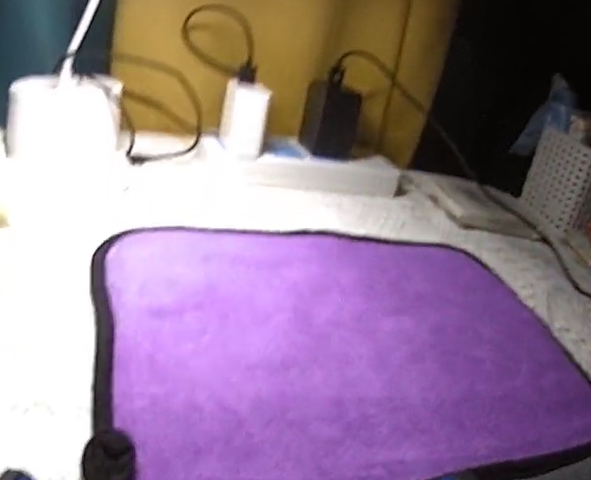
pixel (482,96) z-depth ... 53.9 centimeters
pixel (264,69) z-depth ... 45.0 centimeters
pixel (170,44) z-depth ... 41.7 centimeters
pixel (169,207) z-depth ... 34.3 centimeters
